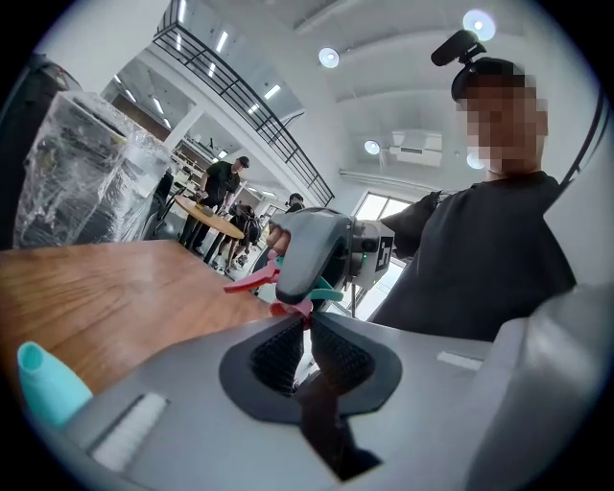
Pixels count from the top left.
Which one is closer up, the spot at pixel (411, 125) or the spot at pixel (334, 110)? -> The spot at pixel (411, 125) is closest.
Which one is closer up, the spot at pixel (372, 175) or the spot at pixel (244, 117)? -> The spot at pixel (244, 117) is closest.
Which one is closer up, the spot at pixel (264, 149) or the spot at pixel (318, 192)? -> The spot at pixel (264, 149) is closest.
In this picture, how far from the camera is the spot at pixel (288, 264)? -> 0.10 m.
